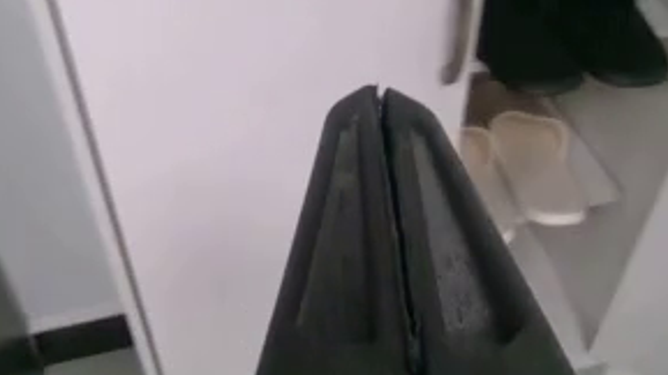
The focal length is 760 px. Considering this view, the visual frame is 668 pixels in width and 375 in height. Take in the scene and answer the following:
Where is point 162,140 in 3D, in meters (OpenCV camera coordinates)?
(-0.109, -0.030, 0.476)

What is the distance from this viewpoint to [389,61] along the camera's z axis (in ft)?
1.576

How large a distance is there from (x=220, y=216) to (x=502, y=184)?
1.158ft

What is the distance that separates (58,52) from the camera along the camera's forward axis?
40.7 centimetres

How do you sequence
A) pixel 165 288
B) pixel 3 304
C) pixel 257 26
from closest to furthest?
pixel 257 26
pixel 165 288
pixel 3 304

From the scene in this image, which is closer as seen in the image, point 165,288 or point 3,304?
point 165,288

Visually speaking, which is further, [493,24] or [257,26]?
[493,24]

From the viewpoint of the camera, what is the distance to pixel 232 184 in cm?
52.0

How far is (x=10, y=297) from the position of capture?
926 mm

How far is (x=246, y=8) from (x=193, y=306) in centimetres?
27.2

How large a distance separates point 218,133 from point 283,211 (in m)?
0.092

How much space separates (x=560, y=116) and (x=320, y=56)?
455 mm

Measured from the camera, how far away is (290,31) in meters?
0.445

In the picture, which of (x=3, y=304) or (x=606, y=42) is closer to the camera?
(x=606, y=42)

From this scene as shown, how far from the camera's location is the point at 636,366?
869 mm

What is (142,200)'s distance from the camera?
0.509m

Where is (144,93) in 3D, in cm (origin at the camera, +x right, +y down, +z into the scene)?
(-11.4, -5.6, 44.8)

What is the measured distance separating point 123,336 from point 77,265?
15.3 cm

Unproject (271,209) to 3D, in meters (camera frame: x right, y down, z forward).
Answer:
(-0.045, 0.015, 0.548)

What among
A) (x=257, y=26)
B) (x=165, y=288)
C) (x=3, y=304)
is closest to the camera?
(x=257, y=26)

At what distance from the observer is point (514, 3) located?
0.615 metres

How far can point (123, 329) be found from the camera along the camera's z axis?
102.9 centimetres

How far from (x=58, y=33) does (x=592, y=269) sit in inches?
26.33
